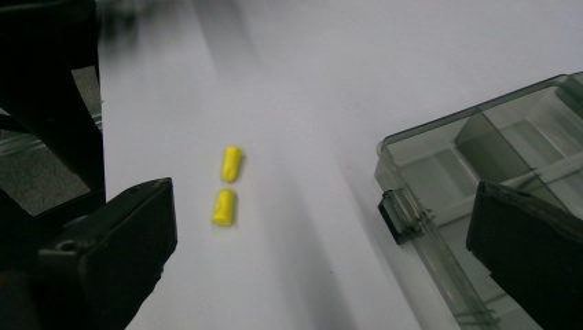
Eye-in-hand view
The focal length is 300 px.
Query: How far away from the viewer does the point at (429, 39) sit, in cm?
Result: about 27.2 centimetres
Query: How far into the scene is the point at (314, 90), counting from the camera, in cm?
Result: about 25.4 centimetres
Query: Figure out whether the point at (311, 21) or the point at (48, 162) is nearer the camera.
Result: the point at (311, 21)
Query: Report the depth value at the point at (15, 149). I need it in cm.
Result: about 112.5 centimetres
Query: For this image, determine the depth of the point at (183, 261). I need it in cm.
Result: about 19.1 centimetres
